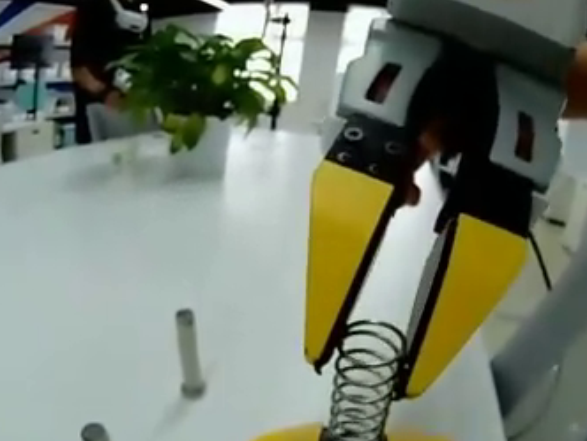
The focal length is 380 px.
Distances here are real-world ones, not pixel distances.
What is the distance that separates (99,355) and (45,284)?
0.141 m

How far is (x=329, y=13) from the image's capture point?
4.641 m

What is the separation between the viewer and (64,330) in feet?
0.841

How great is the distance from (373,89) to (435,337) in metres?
0.079

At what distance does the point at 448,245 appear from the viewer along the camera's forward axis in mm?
85

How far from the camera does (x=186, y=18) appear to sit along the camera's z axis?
5013 millimetres

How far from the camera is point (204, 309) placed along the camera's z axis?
311mm

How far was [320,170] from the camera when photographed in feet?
0.313

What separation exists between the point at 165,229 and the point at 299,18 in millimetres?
5089

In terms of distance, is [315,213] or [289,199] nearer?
[315,213]

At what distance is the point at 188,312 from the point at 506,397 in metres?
0.249

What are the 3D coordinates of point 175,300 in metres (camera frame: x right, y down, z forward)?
(-0.107, 0.068, 0.319)

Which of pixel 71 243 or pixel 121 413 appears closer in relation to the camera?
pixel 121 413

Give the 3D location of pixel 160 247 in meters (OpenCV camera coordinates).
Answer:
(-0.160, 0.029, 0.427)

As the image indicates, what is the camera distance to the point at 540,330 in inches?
9.13

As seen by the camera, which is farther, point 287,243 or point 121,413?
point 287,243

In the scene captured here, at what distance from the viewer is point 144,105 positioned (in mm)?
730
